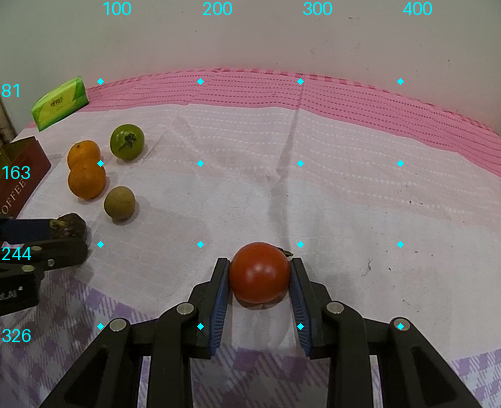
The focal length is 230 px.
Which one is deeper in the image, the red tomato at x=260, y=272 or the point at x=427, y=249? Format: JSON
{"result": "point at x=427, y=249"}
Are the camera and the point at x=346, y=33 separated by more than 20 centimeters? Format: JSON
{"result": true}
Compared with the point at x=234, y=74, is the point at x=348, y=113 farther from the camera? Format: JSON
{"result": false}
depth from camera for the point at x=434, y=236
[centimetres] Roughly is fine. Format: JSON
{"result_cm": 13}
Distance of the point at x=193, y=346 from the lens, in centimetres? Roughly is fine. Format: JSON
{"result_cm": 7}
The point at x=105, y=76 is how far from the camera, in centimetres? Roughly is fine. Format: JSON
{"result_cm": 42}
